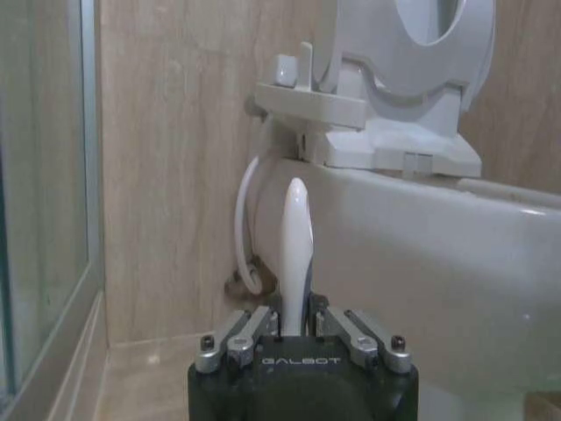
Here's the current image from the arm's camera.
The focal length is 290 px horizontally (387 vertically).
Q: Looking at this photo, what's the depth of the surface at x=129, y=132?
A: The camera is separated from the surface at x=129, y=132 by 684 mm.
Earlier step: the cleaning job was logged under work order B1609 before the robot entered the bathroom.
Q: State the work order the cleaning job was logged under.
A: The cleaning job was logged under work order B1609.
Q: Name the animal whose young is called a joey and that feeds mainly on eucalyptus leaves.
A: The koala.
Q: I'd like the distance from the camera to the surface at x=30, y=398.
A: The surface at x=30, y=398 is at a depth of 363 mm.
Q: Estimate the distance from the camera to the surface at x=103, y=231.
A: Along the camera's viewing axis, the surface at x=103, y=231 is 696 mm out.
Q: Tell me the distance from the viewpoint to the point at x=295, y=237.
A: The point at x=295, y=237 appears at a camera distance of 180 mm.
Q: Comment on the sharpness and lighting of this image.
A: The image is somewhat soft and grainy, with dim indoor lighting.
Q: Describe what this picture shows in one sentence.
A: A black gripper marked GALBOT holds a slim white object upright in a bathroom, in front of a white toilet with its seat raised and beside a glass panel.
